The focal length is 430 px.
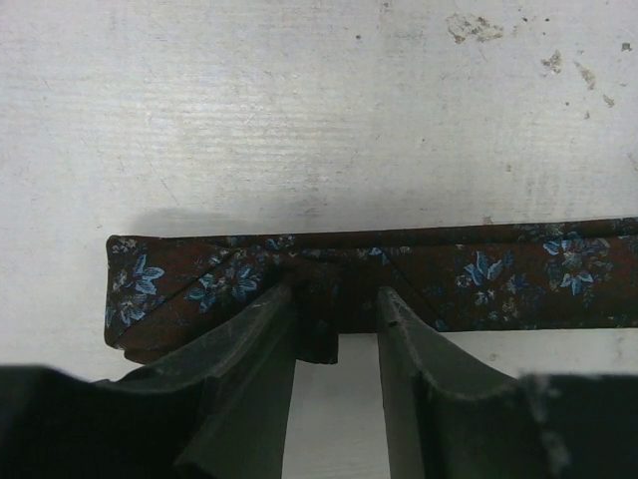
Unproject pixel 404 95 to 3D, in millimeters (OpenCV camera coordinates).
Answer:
(33, -55, 162)

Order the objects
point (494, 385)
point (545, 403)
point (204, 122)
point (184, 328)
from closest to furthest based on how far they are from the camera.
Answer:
point (545, 403) → point (494, 385) → point (184, 328) → point (204, 122)

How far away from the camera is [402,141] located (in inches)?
6.46

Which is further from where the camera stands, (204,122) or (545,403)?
(204,122)

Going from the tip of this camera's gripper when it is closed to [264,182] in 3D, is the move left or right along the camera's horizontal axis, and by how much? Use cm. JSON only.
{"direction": "left", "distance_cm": 2.5}

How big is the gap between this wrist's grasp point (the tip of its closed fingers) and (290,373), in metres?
0.030

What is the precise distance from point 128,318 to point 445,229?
4.60 inches

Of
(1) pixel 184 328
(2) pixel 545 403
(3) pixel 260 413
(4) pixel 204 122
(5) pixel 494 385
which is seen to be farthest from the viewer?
(4) pixel 204 122

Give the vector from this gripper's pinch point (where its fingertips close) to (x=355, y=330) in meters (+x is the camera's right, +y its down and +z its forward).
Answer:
(0.009, 0.016, 0.013)

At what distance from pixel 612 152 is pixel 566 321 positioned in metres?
0.073

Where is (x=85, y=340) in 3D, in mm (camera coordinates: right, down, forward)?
(-86, 37, 164)

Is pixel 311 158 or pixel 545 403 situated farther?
pixel 311 158

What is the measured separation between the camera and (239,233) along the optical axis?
164mm

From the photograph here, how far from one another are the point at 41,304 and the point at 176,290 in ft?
0.202

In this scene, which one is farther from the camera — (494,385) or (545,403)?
(494,385)

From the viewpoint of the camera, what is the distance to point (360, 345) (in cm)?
17.1

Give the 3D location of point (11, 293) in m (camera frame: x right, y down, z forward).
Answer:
(-0.109, 0.019, 0.160)

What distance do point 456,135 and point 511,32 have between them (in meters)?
0.045

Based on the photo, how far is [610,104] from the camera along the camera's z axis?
16.8cm

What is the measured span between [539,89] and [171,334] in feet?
0.535

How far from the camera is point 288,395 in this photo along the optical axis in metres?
0.136

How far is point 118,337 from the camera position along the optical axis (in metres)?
0.137

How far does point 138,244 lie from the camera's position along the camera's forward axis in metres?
0.137

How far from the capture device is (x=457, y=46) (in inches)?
6.36

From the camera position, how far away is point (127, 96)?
155 millimetres

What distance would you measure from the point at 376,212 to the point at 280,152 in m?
0.043

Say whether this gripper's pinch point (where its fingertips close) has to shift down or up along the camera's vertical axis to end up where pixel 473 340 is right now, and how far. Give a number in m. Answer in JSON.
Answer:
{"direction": "down", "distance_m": 0.023}
